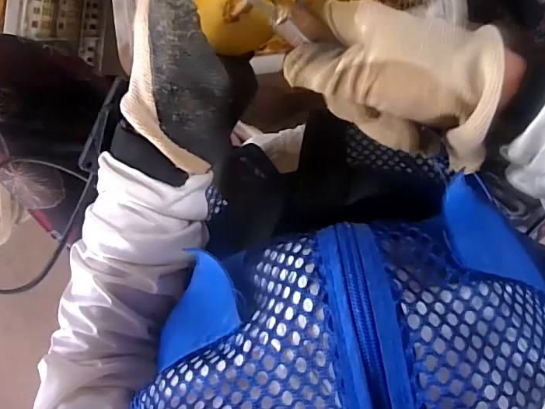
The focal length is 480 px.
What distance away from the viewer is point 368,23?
9.31 inches

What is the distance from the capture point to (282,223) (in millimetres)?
290

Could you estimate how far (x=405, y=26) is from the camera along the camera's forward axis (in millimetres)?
236

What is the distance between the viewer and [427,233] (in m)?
0.21

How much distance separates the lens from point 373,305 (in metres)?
0.18

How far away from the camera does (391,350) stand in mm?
174

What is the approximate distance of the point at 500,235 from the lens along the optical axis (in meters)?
0.23

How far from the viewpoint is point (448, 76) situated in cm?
22.4

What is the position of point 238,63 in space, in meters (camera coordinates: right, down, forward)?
(-0.022, -0.089, 0.295)

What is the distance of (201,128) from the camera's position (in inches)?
11.34
